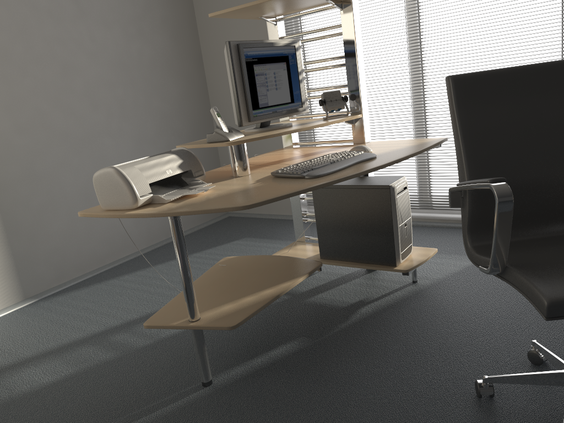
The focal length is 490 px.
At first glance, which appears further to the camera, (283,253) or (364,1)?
(364,1)

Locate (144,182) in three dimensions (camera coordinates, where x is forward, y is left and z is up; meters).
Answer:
(1.77, 0.50, 0.11)

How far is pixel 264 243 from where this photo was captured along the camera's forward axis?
3582mm

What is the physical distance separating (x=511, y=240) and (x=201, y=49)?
3.32m

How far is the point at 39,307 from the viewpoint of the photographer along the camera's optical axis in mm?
2960

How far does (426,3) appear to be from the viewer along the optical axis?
10.6 feet

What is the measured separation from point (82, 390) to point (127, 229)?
1.78 meters

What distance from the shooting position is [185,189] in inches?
77.0

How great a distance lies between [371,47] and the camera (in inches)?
134

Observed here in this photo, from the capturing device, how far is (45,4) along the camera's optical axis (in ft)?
10.1

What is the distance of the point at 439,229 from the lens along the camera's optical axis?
3.34m

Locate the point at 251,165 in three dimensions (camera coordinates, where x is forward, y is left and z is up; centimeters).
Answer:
(240, 15, 23)

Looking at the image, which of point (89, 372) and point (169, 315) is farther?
point (89, 372)

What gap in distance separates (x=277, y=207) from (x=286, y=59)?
75.4 inches

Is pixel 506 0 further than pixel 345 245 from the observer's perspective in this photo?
Yes

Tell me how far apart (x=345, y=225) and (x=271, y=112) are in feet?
2.30

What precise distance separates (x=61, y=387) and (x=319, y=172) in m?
1.40

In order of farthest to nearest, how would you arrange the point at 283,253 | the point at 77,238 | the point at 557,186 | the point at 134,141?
the point at 134,141, the point at 77,238, the point at 283,253, the point at 557,186

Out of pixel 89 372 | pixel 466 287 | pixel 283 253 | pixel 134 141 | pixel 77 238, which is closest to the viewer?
pixel 89 372

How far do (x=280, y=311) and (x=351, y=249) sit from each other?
50cm

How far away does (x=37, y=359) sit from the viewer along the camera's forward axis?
2.31 metres

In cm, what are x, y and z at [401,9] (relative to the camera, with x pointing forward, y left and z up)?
(333, -81, 138)

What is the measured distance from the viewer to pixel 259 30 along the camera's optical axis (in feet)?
12.5
